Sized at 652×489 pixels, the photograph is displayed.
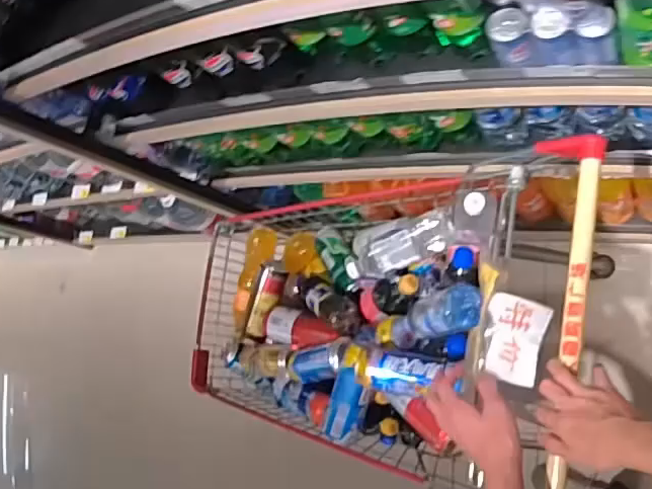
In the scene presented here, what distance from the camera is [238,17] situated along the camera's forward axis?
32.98 inches

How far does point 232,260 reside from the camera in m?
1.401

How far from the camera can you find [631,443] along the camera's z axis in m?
0.548

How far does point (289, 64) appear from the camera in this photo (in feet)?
3.325

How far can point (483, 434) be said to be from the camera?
651 millimetres
